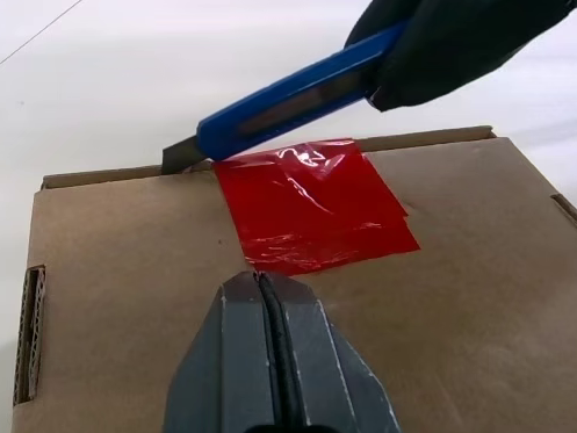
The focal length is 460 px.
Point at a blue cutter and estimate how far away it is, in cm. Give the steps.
Location: (336, 83)
Opposite edges: (163, 160), (377, 62)
Apparent size = sqrt((377 - 163)^2 + (160 - 62)^2) = 235 px
True size ≈ 6.5 cm
Distance from the camera = focal length * true size / apparent size = 460 * 6.5 / 235 = 12.7 cm
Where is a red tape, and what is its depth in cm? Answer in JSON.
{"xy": [312, 208], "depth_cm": 12.8}
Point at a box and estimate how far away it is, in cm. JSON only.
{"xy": [475, 326], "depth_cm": 10.4}
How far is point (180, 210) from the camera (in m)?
0.125
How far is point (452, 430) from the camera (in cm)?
8.9
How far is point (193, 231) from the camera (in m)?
0.121
